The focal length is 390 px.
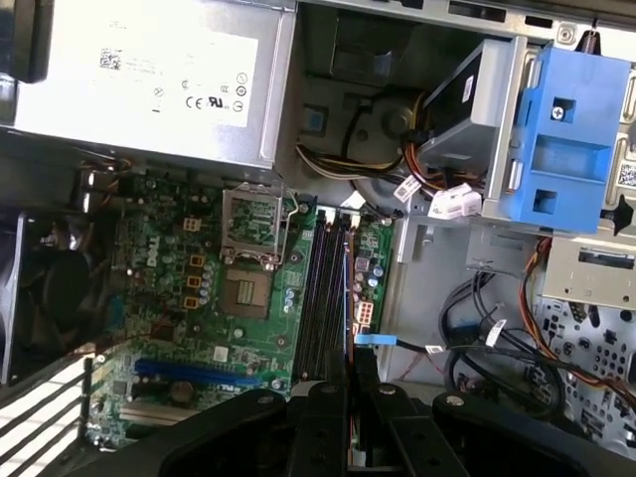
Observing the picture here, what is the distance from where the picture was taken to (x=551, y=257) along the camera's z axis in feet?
0.64

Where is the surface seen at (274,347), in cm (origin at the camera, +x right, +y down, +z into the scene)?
(-3.9, 9.2, 34.6)

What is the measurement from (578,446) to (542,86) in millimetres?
161

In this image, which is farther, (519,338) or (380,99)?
(519,338)

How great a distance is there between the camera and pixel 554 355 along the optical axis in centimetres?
31.7

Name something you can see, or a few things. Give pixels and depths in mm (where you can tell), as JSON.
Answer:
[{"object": "blue drive bracket", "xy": [565, 130], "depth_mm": 182}, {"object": "blue cable plug", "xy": [372, 340]}, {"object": "processor socket", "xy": [242, 295], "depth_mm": 341}]

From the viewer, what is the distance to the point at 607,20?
18.1 centimetres

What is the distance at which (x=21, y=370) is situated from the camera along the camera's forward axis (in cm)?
20.8

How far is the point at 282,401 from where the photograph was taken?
0.11m

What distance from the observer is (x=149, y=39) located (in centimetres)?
18.8

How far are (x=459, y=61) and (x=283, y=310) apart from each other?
231mm

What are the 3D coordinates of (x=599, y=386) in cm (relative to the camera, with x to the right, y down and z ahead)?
(19.8, 10.1, 27.4)

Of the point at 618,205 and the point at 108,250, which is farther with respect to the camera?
the point at 108,250

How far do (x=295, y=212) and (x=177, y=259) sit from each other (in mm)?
110

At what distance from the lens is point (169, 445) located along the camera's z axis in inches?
3.33

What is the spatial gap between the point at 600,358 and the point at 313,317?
21.7cm

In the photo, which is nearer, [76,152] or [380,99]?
[76,152]

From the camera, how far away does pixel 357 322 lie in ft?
1.10
